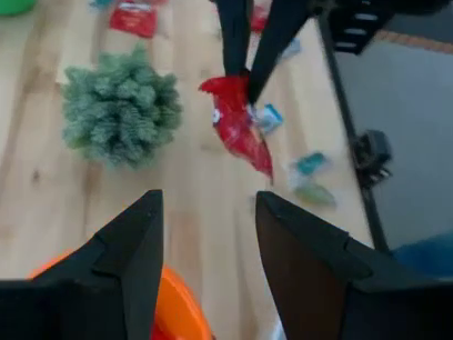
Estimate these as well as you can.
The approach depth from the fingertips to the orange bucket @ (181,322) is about 0.14 m.
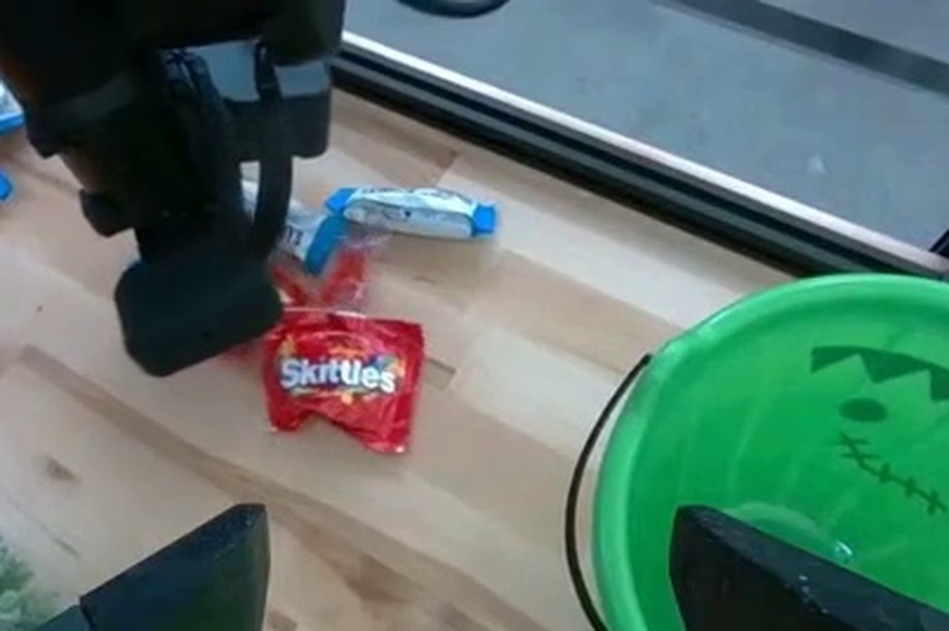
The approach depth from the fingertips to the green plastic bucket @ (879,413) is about 0.17 m.
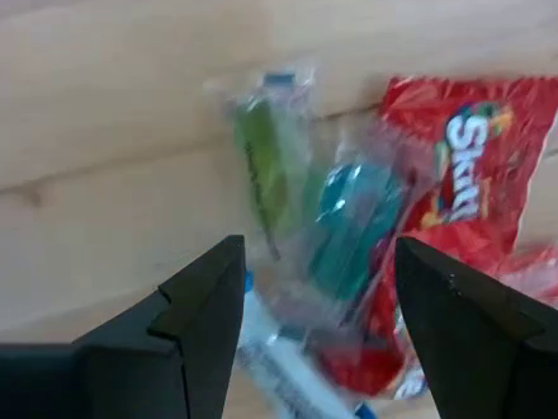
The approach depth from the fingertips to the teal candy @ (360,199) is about 0.02 m.
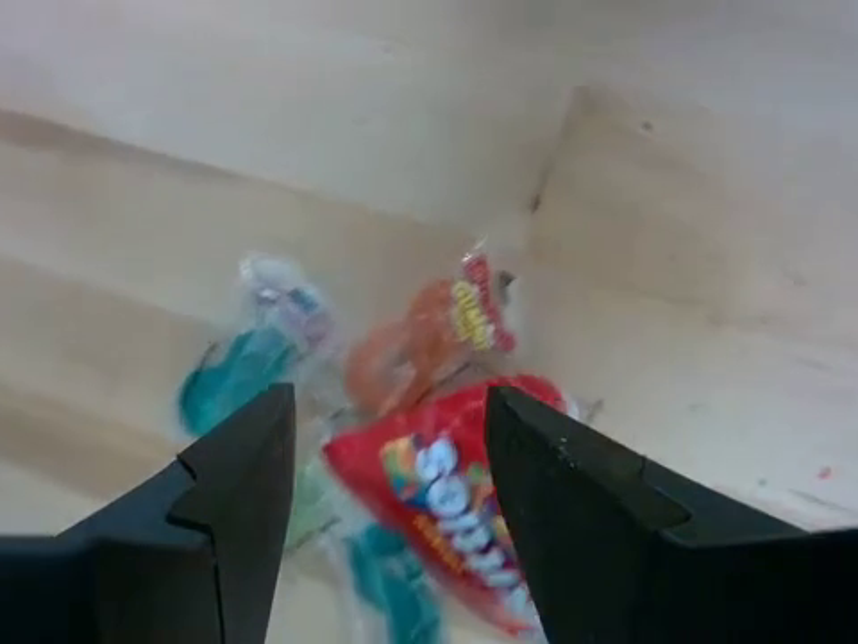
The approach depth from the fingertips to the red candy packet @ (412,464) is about 0.03 m.
